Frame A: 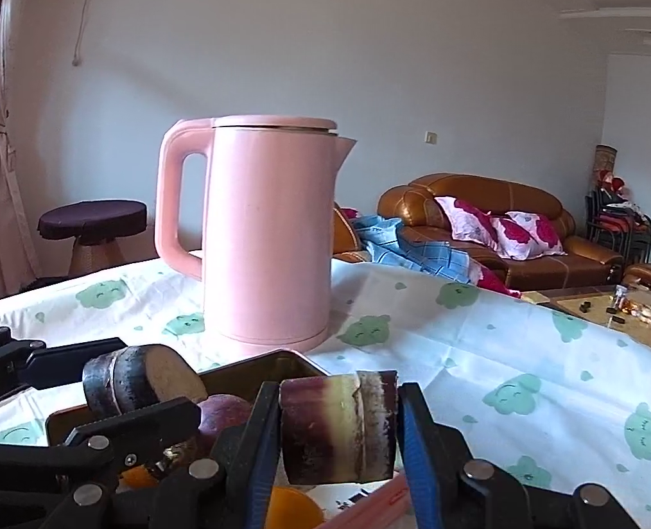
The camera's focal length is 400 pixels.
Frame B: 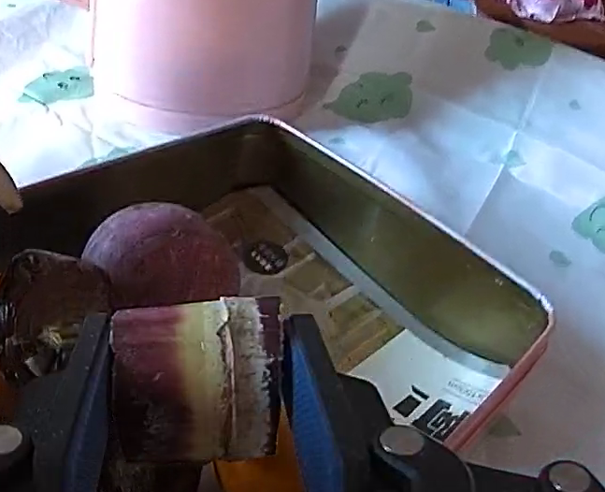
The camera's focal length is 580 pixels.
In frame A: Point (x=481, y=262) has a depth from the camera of 208 cm.
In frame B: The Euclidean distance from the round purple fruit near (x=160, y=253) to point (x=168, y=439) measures 7 cm.
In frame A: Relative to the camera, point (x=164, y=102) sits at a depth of 209 cm.
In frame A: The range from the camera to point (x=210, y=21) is 204 cm.
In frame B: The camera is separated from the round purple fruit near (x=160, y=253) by 16 cm.
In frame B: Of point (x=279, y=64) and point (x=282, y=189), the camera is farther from point (x=279, y=64).
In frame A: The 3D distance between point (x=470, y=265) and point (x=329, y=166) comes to 134 cm.
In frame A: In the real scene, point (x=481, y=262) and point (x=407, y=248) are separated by 81 cm, point to point.
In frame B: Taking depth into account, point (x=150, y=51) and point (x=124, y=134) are 5 cm apart.
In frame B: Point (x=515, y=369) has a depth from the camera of 15 cm.
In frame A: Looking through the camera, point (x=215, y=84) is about 218 cm away.
